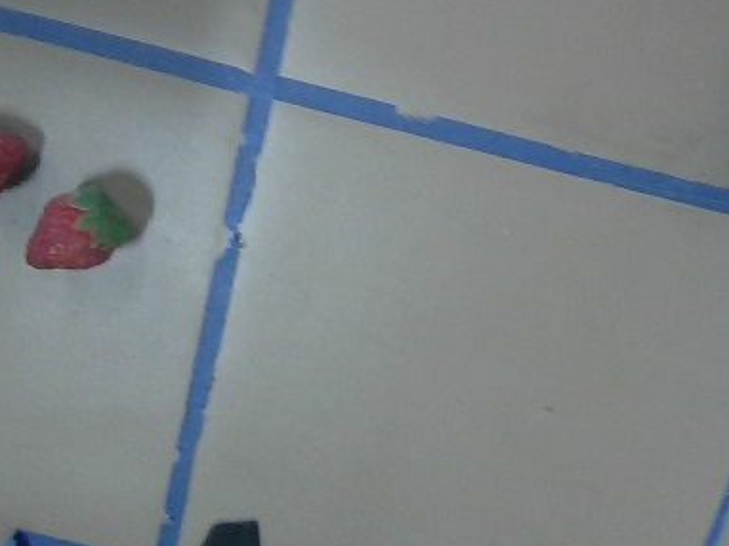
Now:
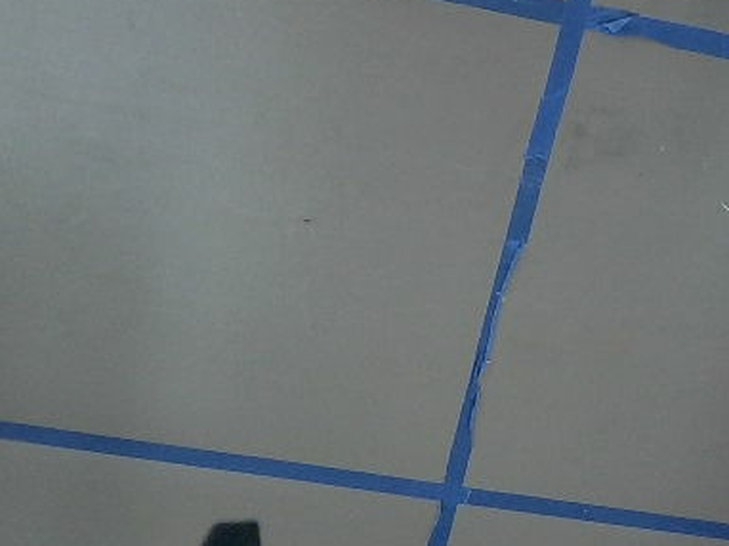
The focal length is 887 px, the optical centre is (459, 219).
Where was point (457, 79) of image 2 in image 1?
[717, 285]
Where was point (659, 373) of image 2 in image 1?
out of view
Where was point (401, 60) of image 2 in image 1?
[664, 264]
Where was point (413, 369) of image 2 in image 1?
out of view
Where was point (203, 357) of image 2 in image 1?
[430, 534]
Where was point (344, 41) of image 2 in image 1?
[610, 243]
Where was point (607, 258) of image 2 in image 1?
out of view
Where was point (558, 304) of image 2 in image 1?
out of view
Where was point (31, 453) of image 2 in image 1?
out of view
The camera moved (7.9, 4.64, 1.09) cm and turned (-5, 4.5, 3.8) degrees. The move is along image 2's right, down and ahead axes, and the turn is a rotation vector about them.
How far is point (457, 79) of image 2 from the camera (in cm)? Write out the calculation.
Same point in image 1: (717, 285)
Lens distortion: small
With the camera's turn undone = (717, 285) rotated by (5, -4.5, -3.8) degrees = (644, 192)
Shift in x = 644 − 457 = 187 px
Pixels from centre = 644 − 459 = 185 px
Depth = (focal length × move right − pixels from centre × move ahead) ÷ shift = (887 × 7.9 − 185 × 1.09) ÷ 187 = (7007.3 − 201.65) ÷ 187 = 6805.65 ÷ 187 = 36.4 cm
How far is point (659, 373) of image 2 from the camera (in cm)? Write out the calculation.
Same point in image 1: out of view, so can't triangulate
Estimated depth ≈ 42.0 cm
